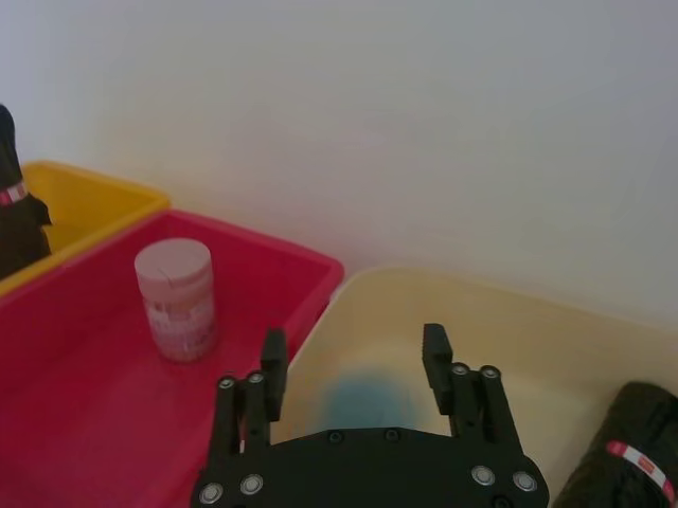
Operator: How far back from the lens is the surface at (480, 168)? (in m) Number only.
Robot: 0.306
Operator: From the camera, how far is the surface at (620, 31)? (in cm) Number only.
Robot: 23.2
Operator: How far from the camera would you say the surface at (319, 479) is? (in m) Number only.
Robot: 0.101
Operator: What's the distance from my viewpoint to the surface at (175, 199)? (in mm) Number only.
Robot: 454
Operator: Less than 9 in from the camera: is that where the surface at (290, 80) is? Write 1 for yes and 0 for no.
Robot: 0
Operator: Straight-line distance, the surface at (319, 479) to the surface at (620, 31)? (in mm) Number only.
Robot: 276
